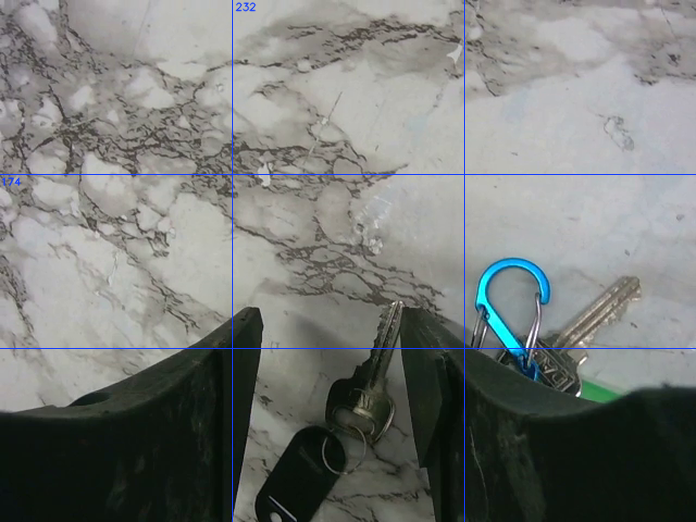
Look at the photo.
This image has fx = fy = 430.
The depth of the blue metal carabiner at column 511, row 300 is 0.144 meters.
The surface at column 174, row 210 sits 0.188 meters from the camera.
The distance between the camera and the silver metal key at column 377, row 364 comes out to 0.156 meters.
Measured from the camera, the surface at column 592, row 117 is 0.139 meters away.
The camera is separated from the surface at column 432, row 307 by 0.152 meters.
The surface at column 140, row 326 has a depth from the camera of 0.190 meters.
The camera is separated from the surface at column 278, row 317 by 0.170 meters.
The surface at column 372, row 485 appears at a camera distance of 0.155 meters.
